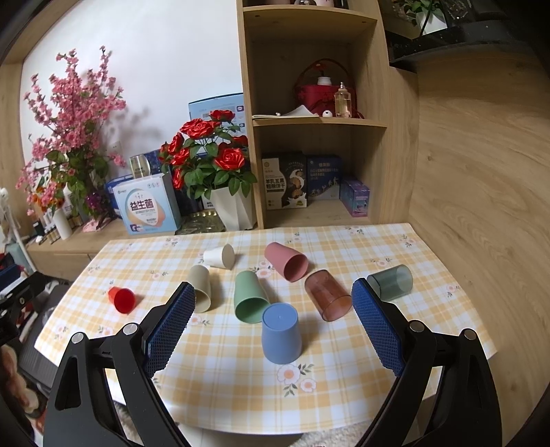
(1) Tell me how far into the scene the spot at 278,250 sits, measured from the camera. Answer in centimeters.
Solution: 50.3 cm.
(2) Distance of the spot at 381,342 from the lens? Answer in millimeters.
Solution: 74 mm.
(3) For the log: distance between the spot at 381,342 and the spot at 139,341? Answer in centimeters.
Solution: It comes to 10.1 cm.
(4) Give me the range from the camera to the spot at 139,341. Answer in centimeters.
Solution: Depth: 6.4 cm.
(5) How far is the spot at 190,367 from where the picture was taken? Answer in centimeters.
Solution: Roughly 30.3 cm from the viewpoint.
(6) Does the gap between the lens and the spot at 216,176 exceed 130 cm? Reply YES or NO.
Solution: NO
